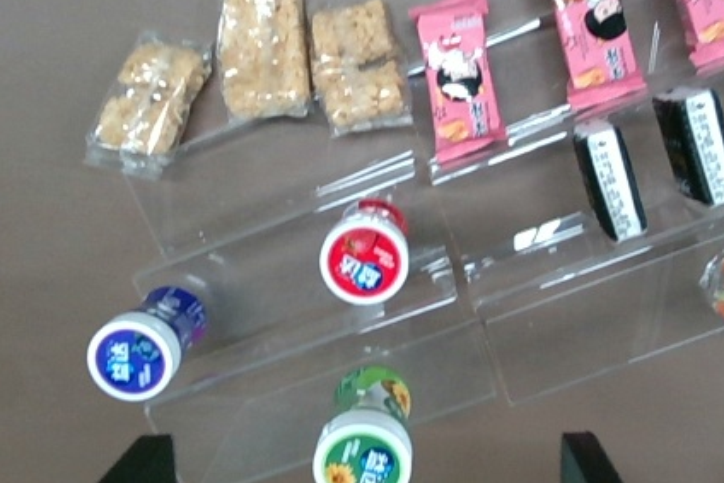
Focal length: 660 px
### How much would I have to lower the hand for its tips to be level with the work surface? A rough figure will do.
42 centimetres

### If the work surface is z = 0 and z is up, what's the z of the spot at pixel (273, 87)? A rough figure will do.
5 centimetres

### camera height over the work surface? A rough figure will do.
56 centimetres

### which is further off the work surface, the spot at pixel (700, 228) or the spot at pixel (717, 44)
the spot at pixel (700, 228)

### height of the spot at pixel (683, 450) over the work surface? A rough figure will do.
0 centimetres

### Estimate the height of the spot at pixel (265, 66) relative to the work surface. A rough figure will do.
3 centimetres

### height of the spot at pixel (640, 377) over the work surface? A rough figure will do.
0 centimetres

